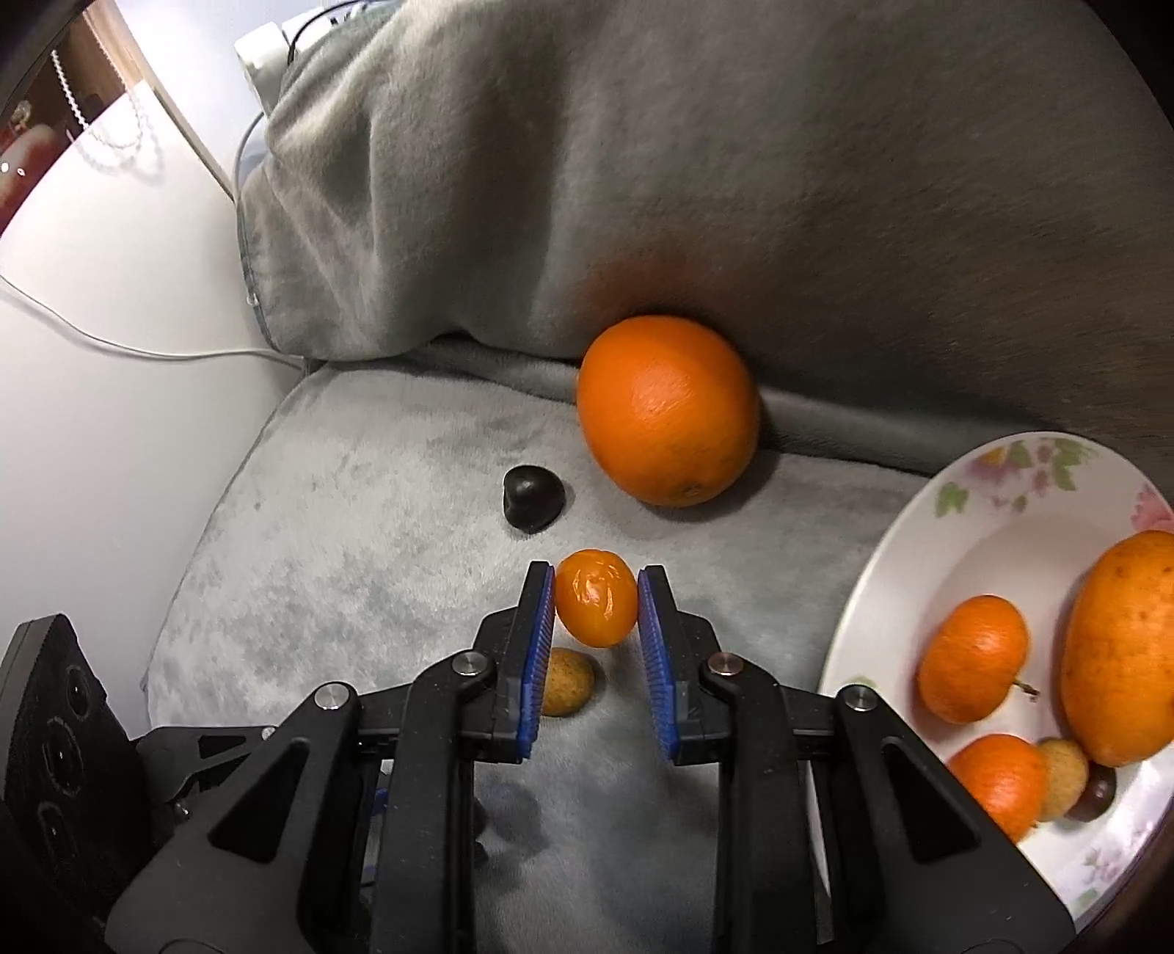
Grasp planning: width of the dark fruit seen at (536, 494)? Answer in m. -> A grasp on the dark fruit seen at (536, 494) requires a jaw opening of about 0.025 meters.
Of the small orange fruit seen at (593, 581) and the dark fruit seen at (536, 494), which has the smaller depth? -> For the small orange fruit seen at (593, 581) versus the dark fruit seen at (536, 494), closer to the camera is the small orange fruit.
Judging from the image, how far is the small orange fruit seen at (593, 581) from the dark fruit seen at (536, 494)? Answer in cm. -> The vector from the small orange fruit seen at (593, 581) to the dark fruit seen at (536, 494) has a length of 6.8 centimeters.
